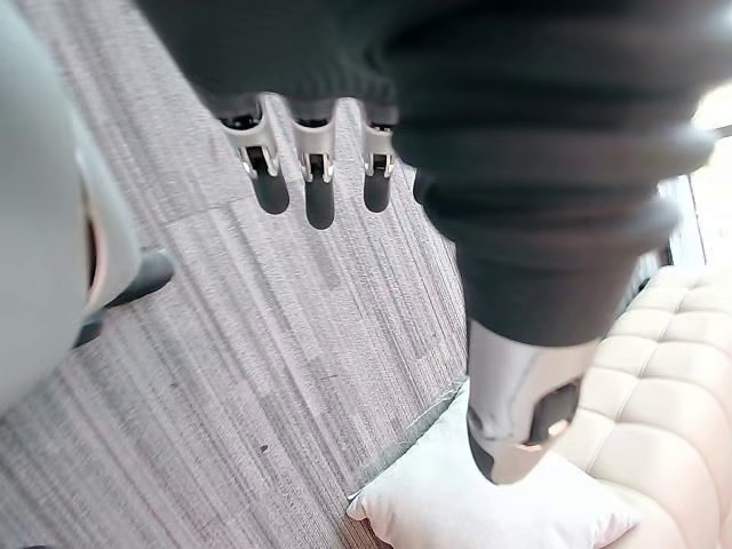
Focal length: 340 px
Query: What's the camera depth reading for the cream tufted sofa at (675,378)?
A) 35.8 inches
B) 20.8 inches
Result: A
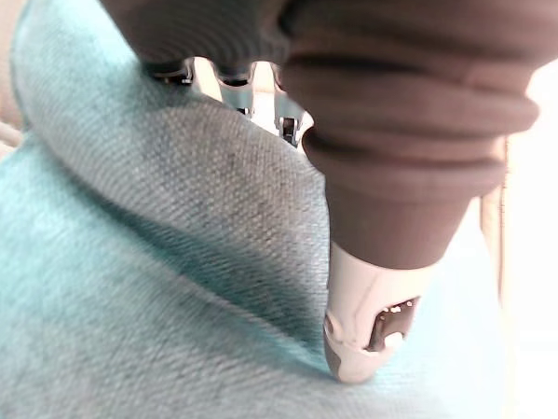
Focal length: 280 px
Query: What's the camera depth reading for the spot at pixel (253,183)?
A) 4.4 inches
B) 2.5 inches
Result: A
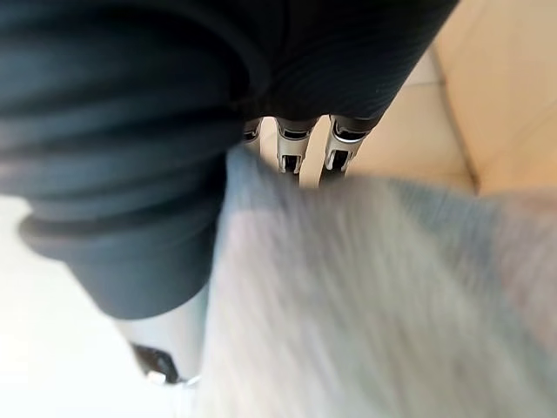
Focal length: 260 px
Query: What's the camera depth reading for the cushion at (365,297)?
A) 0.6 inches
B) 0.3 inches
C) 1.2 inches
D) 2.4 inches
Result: D
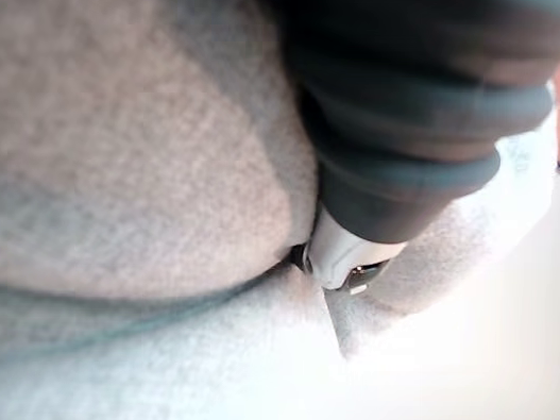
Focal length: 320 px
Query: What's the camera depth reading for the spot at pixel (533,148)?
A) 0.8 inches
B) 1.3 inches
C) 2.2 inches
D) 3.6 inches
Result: D
